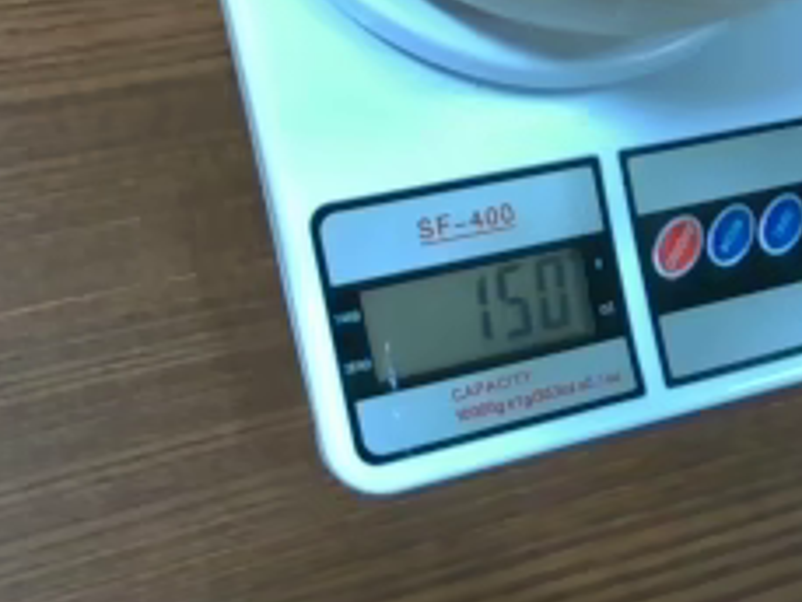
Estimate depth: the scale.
Around 25.7 cm
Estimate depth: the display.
Around 24.6 cm
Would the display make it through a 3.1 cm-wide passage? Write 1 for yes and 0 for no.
1
